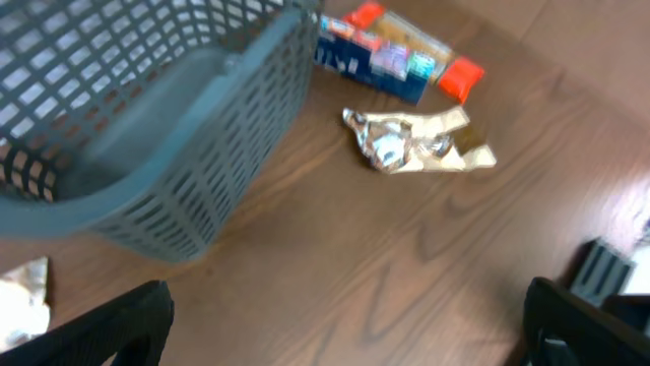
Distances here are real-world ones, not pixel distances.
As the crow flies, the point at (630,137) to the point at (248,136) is 72.7 centimetres.
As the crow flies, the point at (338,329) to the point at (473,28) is 69.9 centimetres.
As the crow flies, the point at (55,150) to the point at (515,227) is 67.0 centimetres.
